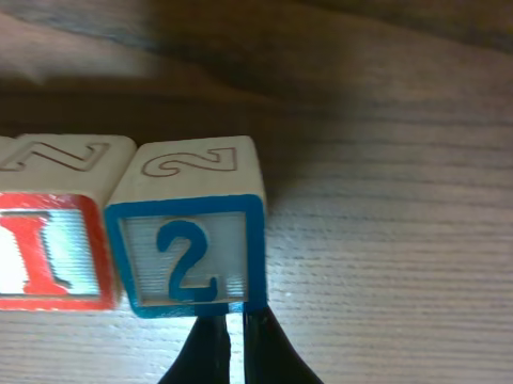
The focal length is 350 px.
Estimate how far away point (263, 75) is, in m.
0.08
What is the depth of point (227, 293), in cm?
7.2
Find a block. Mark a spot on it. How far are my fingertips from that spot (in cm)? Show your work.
Where the fingertips would meet: at (224, 317), depth ≈ 9.5 cm
Block: at (184, 212), depth ≈ 6.4 cm
Forward = object depth − fingertip depth = 6.4 − 9.5 = -3.1 cm
Right of the fingertips ≈ -0.7 cm
Down from the fingertips ≈ -3.1 cm
Distance = √(forward² + right² + down²) = √((-3.1)² + (-0.7)² + (-3.1)²) = 4.4 cm
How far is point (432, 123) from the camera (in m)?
0.09
